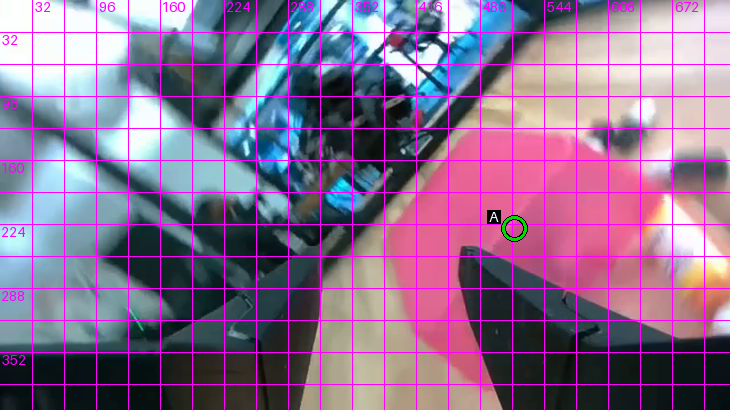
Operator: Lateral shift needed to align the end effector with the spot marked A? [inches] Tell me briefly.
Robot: Should be 3.5 inches to the right.
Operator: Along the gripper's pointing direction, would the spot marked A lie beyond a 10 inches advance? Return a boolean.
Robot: false
